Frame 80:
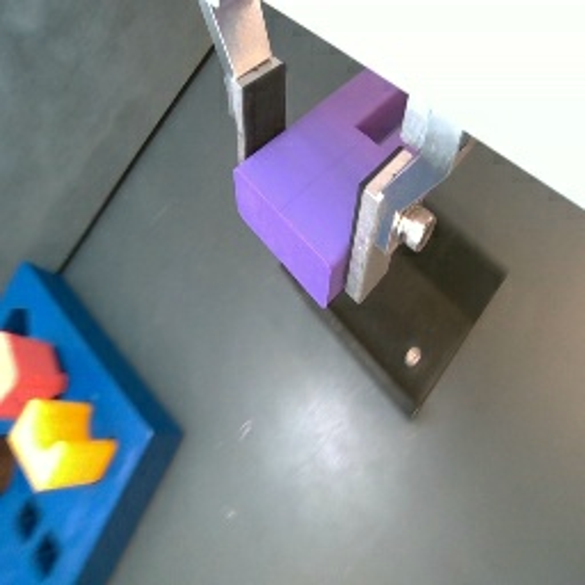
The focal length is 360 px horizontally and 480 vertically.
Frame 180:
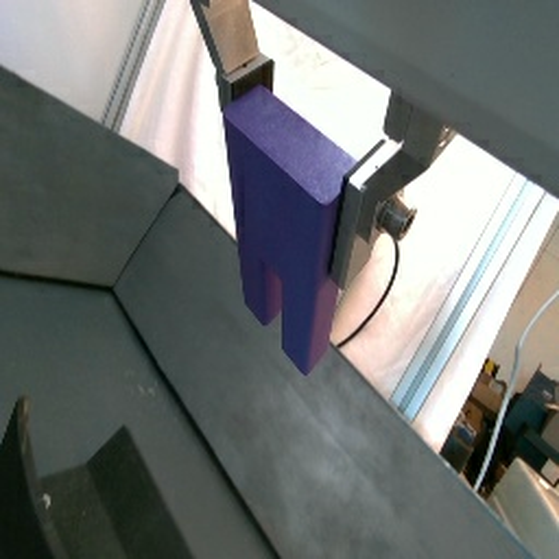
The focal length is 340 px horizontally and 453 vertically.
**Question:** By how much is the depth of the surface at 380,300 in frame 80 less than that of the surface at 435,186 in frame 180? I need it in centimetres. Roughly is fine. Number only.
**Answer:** 24

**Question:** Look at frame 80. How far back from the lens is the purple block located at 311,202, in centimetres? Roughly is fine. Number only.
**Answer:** 14

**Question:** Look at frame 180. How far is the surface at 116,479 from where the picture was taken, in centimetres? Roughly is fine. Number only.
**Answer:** 30

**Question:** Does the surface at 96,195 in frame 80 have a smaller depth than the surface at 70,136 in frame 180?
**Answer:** yep

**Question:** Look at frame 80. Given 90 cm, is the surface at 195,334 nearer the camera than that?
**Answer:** yep

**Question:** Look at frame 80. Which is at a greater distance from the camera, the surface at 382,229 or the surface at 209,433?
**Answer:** surface at 209,433

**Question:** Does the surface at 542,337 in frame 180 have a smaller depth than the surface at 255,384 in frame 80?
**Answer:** nope

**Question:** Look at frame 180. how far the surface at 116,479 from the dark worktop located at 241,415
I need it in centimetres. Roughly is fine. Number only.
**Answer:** 17

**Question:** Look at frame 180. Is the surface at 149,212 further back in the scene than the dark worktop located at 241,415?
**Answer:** yep

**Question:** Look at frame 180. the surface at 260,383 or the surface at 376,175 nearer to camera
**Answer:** surface at 376,175

